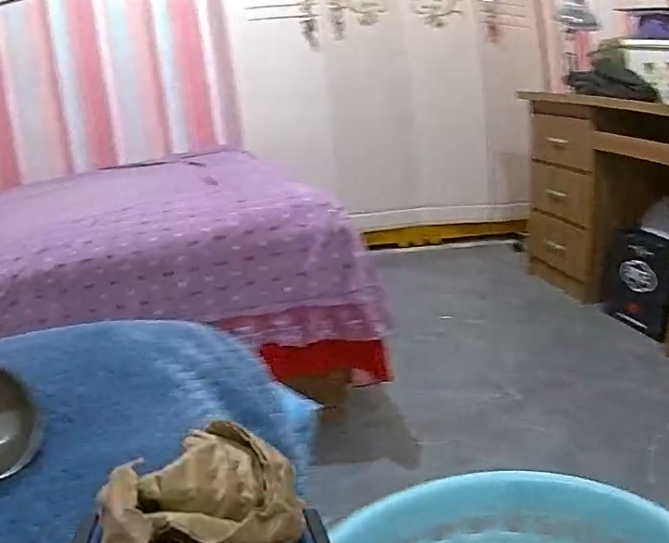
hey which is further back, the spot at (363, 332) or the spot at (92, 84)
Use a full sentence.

Ranking the spot at (363, 332) and the spot at (92, 84) by depth, the farther comes out as the spot at (92, 84).

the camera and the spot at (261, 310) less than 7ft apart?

yes

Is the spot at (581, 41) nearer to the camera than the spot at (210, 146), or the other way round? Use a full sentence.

Between the spot at (210, 146) and the spot at (581, 41), the one that comes first in depth is the spot at (581, 41).

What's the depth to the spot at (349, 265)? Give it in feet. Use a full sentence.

The camera sees the spot at (349, 265) at a depth of 3.6ft.

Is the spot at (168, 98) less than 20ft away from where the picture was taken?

yes

